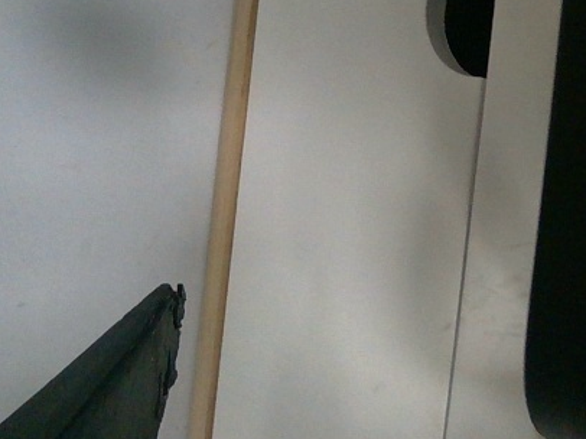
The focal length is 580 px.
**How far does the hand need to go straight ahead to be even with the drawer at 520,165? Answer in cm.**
3.9 cm.

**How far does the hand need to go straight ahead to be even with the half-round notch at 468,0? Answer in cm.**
7.8 cm.

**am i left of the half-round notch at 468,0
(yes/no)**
Yes.

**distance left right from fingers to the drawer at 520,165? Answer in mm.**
32 mm right.

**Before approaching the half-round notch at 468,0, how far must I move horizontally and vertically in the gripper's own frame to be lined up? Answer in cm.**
2.4 cm right, then 3.0 cm up.

